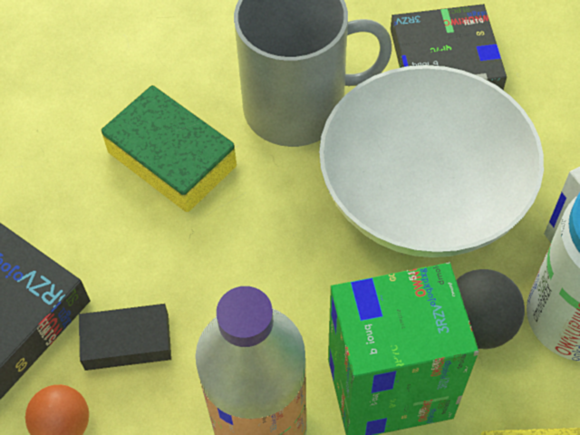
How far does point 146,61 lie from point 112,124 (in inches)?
3.81

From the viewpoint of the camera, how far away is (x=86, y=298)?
0.740 m

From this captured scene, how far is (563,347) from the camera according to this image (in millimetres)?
700

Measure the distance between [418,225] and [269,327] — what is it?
0.273m

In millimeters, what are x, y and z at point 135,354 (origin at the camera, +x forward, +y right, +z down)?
(707, -110, 97)

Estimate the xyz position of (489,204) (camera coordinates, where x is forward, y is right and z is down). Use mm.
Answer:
(771, 155, -10)

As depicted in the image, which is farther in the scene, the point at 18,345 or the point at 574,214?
the point at 18,345

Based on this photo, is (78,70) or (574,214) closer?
(574,214)

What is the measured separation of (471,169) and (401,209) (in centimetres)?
6.8

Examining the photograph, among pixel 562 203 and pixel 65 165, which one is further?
pixel 65 165

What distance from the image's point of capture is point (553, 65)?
2.793ft

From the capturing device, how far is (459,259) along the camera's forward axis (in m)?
0.760

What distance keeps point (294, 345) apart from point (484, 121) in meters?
0.310

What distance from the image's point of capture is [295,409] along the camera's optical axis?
60.3 cm

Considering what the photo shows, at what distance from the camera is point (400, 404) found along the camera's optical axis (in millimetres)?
645

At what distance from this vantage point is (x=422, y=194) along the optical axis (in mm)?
785

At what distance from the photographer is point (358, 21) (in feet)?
2.474
